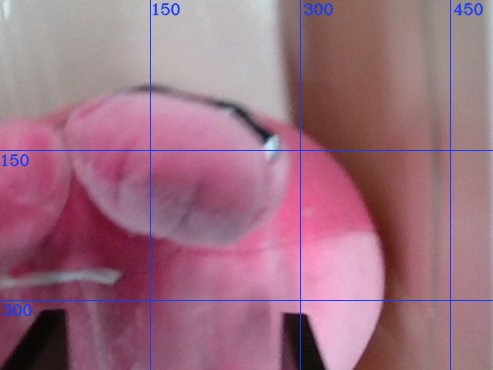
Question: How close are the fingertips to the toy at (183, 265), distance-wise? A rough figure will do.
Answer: That's about 2 cm.

